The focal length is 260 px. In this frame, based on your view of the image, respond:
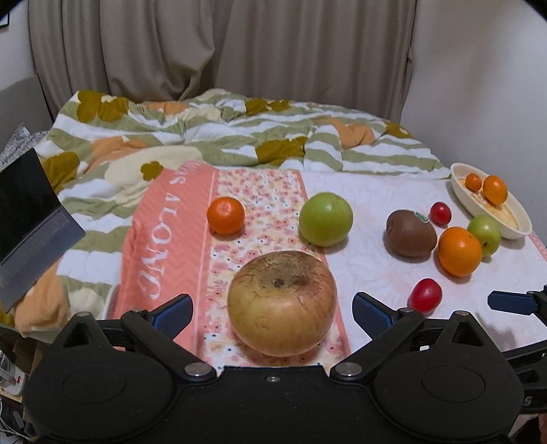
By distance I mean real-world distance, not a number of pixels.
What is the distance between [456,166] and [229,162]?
56.2cm

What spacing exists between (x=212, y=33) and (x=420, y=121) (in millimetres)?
1141

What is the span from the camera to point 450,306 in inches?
8.06

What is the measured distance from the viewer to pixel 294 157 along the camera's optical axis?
2.189 ft

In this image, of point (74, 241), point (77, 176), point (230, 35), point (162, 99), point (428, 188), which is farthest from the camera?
point (162, 99)

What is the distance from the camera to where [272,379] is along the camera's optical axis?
0.199 ft

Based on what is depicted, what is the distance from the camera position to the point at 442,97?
2.954 feet

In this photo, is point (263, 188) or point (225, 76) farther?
point (225, 76)

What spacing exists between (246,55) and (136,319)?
54.28 inches

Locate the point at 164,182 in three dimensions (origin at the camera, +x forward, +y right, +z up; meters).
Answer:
(0.290, -0.136, 0.068)

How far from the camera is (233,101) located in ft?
3.302

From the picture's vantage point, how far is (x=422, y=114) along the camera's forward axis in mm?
1083

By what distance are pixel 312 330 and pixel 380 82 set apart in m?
1.591

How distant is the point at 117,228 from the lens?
0.493 m

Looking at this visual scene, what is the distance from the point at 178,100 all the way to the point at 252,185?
1.150m

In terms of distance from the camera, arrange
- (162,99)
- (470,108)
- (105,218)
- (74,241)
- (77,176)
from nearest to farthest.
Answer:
(74,241) → (105,218) → (77,176) → (470,108) → (162,99)

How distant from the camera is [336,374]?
60mm

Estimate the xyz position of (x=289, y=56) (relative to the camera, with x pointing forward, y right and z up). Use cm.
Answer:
(110.6, 8.0, 96.4)

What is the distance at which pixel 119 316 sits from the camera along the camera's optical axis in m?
0.142

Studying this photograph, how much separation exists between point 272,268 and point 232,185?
18.3 centimetres

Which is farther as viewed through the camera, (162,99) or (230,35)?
(162,99)

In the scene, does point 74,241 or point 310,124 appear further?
point 310,124

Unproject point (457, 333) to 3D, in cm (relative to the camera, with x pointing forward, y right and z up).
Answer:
(7.7, 7.2, -3.8)
